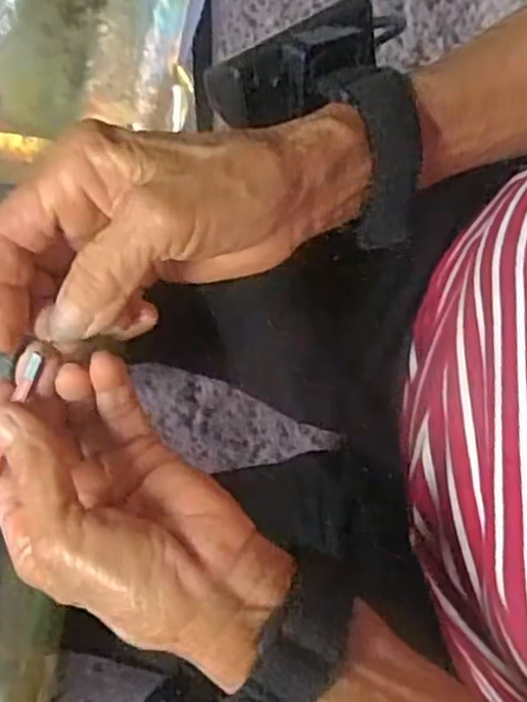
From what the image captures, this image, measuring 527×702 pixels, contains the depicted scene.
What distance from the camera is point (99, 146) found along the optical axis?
0.234 meters

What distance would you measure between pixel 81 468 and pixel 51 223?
0.303 feet

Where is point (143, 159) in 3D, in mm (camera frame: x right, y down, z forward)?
(-40, -61, 230)

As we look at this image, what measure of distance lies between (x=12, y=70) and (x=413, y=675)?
38.5cm

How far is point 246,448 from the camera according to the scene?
3.011 feet

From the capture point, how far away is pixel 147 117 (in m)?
0.451

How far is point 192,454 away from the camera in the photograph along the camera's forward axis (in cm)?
91.3

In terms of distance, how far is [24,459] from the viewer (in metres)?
0.237

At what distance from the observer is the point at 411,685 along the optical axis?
23.6cm

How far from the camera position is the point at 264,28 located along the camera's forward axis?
1073 mm

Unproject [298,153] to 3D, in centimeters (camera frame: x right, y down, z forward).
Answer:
(1.1, -6.6, 24.4)

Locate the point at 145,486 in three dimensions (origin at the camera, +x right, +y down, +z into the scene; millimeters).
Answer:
(-45, 50, 260)

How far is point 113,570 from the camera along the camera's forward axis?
0.713 ft

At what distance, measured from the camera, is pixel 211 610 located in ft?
0.723
